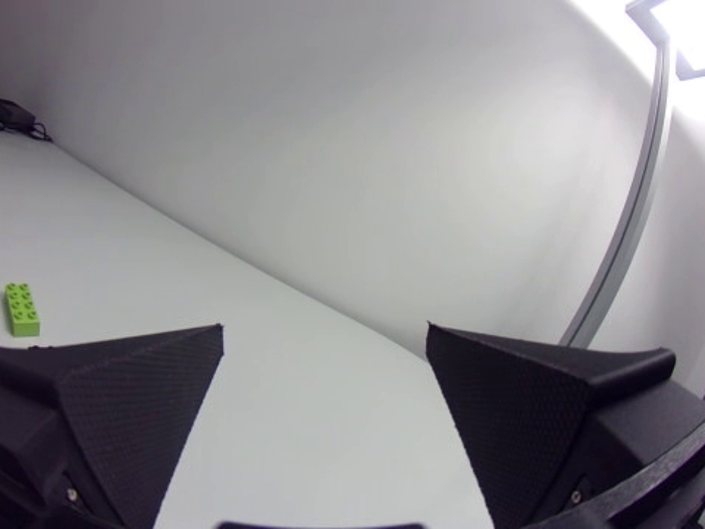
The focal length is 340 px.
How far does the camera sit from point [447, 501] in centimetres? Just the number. 32.1
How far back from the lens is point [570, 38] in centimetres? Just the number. 66.7
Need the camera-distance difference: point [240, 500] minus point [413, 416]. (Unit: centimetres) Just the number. -28.4
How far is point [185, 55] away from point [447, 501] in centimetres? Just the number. 105.1
